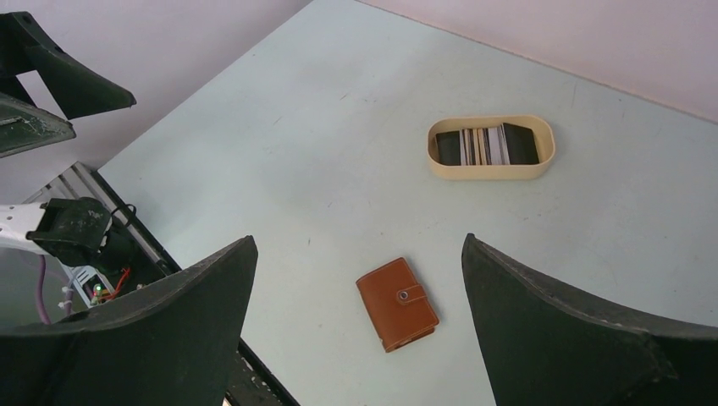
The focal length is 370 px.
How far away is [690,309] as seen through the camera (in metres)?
0.434

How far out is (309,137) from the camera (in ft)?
2.285

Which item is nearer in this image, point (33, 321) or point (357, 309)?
point (357, 309)

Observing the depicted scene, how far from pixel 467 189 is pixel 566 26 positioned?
32.8cm

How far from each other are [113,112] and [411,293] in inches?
29.58

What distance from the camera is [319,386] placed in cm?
46.8

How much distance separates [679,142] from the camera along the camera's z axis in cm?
54.9

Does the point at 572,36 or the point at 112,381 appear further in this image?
the point at 572,36

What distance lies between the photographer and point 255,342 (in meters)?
0.514

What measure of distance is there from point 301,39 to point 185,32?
0.847 ft

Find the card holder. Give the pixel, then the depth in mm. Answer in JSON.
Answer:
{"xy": [396, 303], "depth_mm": 485}

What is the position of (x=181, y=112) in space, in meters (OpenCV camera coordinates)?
(-0.402, -0.201, 0.808)

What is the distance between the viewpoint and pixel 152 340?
0.075 metres

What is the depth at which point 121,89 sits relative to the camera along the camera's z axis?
0.367m

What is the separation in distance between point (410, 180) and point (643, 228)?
33.2cm

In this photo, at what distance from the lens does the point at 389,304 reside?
1.590 feet

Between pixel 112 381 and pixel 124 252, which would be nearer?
pixel 112 381

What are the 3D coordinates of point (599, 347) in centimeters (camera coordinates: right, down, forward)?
(4.2, 2.5, 6.4)

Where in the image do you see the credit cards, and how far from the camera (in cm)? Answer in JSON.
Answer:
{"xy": [484, 146], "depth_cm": 57.6}

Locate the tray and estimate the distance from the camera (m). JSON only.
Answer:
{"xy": [491, 172], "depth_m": 0.553}
